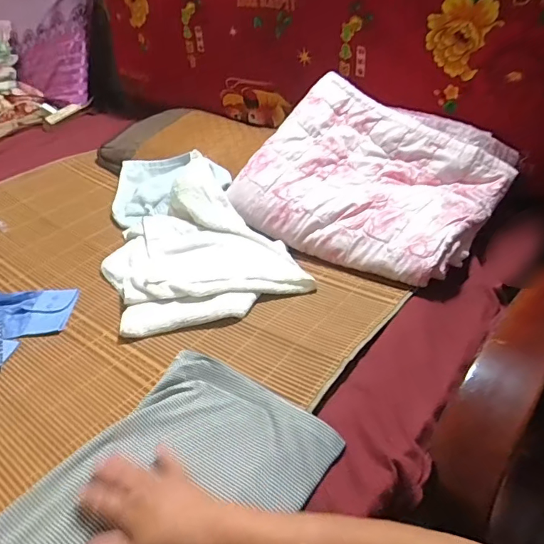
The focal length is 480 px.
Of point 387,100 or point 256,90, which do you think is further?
point 256,90

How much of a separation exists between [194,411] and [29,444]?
0.216 meters

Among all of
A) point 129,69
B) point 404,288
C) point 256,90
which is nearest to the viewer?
point 404,288

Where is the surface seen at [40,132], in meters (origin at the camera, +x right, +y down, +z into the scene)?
(-0.722, -0.436, 1.488)

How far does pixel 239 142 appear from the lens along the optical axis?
1.148m

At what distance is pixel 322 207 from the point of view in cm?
86.4

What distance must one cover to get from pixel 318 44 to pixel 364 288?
1.888ft

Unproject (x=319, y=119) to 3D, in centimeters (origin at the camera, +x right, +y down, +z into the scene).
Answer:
(9.5, -30.5, 95.9)

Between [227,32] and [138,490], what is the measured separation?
106.0 cm

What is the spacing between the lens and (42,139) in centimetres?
146.5

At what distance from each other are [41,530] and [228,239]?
529mm

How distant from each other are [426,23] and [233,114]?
0.570 m

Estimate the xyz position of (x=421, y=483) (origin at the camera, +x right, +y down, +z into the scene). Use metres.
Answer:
(0.174, 0.247, 0.558)

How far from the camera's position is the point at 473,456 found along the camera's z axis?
18.98 inches

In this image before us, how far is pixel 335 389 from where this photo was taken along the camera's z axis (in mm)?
615

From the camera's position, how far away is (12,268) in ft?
3.069

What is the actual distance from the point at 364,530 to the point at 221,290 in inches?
18.19

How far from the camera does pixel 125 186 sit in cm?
110.1

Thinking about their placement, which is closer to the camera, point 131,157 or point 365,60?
point 365,60

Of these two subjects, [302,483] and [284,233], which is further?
[284,233]

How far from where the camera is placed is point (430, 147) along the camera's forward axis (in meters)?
0.908

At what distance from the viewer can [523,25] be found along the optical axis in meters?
0.789

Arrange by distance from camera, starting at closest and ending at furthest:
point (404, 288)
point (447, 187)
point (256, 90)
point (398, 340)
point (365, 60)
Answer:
point (398, 340), point (404, 288), point (447, 187), point (365, 60), point (256, 90)
